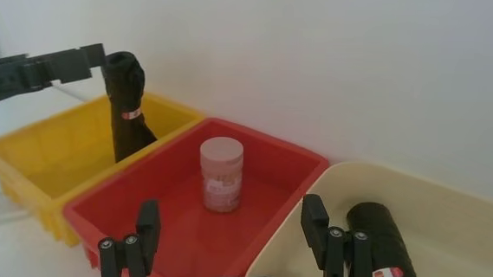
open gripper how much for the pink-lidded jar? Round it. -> 4 cm
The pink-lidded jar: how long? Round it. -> 9 cm
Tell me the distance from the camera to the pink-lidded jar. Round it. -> 38 cm
